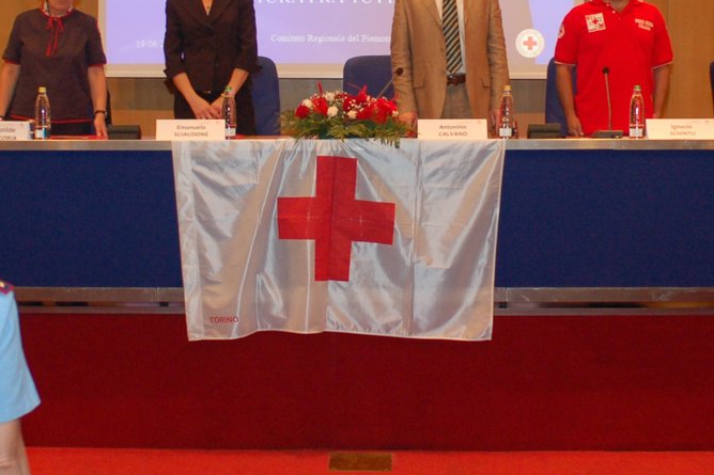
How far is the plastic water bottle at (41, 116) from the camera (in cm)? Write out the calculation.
Edge pixels: (41, 86), (41, 139)
True span ≈ 19.0 cm
Span in pixels = 139 − 86 = 53 px
Focal length ≈ 1170 px
Distance from the camera = focal length × true span ÷ span in pixels = 1170 × 19.0 ÷ 53 = 419.4 cm
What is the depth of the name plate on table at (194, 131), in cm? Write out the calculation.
Edge pixels: (155, 130), (225, 130)
True span ≈ 22.8 cm
Span in pixels = 225 − 155 = 70 px
Distance from the camera = focal length × true span ÷ span in pixels = 1170 × 22.8 ÷ 70 = 381.1 cm
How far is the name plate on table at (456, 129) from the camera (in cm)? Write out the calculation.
Edge pixels: (416, 130), (487, 130)
True span ≈ 23.2 cm
Span in pixels = 487 − 416 = 71 px
Distance from the camera = focal length × true span ÷ span in pixels = 1170 × 23.2 ÷ 71 = 382.3 cm
